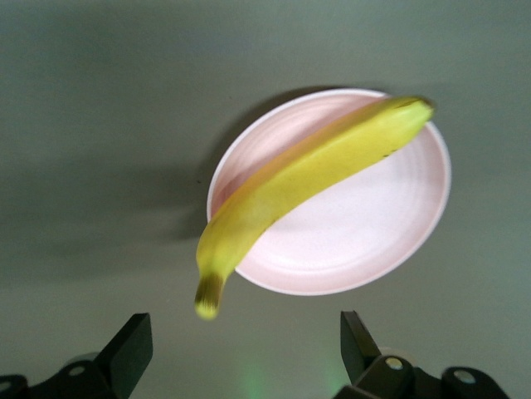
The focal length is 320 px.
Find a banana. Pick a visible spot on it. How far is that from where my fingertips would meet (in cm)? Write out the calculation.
Where the fingertips would meet: at (246, 317), depth ≈ 16.4 cm
Banana: at (369, 133), depth ≈ 19.6 cm
Forward = object depth − fingertip depth = 19.6 − 16.4 = 3.2 cm
Right of the fingertips ≈ 7.3 cm
Down from the fingertips ≈ -10.1 cm
Distance = √(forward² + right² + down²) = √(3.2² + 7.3² + (-10.1)²) = 12.9 cm
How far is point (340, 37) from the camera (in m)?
0.21
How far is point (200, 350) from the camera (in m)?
0.38
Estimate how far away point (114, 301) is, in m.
0.32
